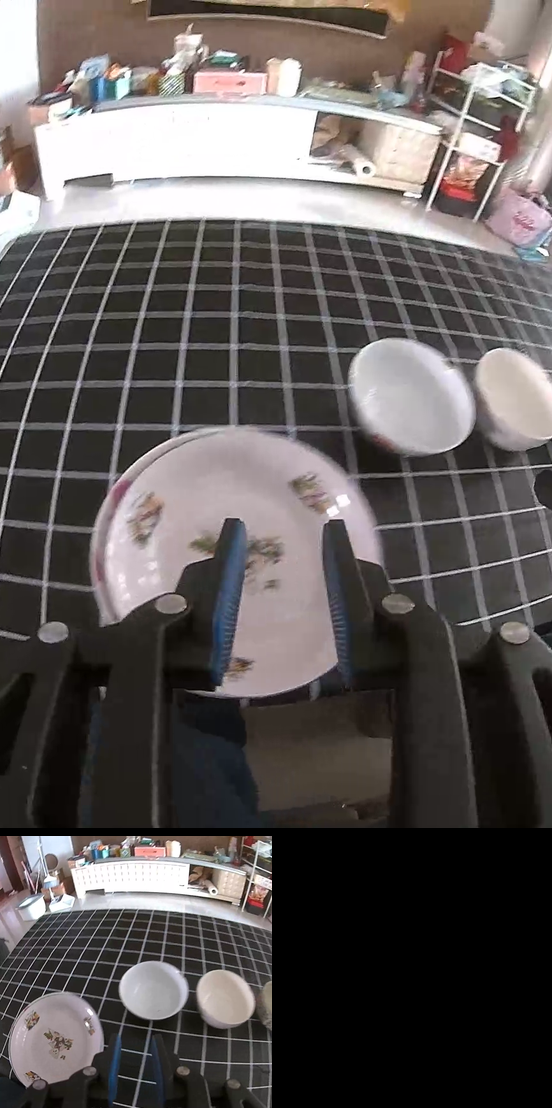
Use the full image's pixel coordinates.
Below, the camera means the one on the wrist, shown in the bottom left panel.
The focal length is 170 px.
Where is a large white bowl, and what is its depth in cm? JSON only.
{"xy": [152, 998], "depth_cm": 31.5}
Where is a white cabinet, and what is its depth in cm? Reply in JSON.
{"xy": [135, 875], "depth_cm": 133.5}
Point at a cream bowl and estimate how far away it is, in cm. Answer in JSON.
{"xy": [224, 998], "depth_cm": 29.8}
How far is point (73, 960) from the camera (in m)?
0.409
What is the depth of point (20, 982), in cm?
38.4
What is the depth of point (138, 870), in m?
1.285
